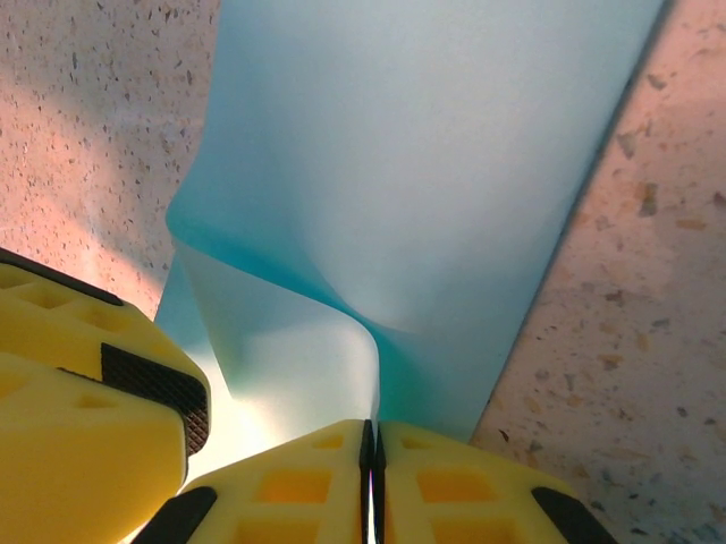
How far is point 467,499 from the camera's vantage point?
0.225ft

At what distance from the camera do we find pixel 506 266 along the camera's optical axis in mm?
76

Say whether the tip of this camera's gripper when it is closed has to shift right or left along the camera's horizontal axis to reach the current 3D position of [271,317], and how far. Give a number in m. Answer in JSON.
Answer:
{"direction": "left", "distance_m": 0.025}

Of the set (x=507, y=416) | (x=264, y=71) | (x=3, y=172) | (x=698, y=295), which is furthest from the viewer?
(x=3, y=172)

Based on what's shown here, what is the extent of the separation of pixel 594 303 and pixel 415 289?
0.032 metres

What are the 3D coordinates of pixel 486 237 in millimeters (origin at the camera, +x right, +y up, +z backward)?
(21, 7, -77)

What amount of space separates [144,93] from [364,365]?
107mm

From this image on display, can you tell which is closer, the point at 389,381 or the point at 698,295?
the point at 698,295

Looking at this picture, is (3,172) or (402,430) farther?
(3,172)

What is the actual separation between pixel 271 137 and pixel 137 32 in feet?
0.216

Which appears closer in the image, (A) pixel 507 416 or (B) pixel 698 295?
(B) pixel 698 295

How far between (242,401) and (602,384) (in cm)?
9.6

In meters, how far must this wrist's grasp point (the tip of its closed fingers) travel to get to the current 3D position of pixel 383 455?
0.022

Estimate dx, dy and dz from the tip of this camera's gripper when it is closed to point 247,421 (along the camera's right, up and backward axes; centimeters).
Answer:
(-3.5, -0.7, -3.5)

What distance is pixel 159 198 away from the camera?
13.9 centimetres

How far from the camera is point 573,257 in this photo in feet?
0.227

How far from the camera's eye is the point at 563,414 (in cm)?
7.5

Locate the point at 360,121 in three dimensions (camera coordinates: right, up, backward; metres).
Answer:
(-0.001, 0.031, -0.089)

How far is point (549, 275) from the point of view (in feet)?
0.236

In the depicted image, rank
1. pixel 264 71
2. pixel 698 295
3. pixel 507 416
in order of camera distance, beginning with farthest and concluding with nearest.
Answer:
pixel 264 71, pixel 507 416, pixel 698 295

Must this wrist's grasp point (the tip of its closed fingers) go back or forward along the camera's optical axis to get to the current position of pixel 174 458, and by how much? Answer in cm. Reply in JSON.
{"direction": "back", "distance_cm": 2.3}

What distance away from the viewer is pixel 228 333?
12.8cm

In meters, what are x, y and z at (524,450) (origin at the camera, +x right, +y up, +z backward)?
(0.029, -0.032, -0.080)

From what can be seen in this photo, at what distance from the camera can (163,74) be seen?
126 millimetres

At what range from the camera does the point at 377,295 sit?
94 millimetres
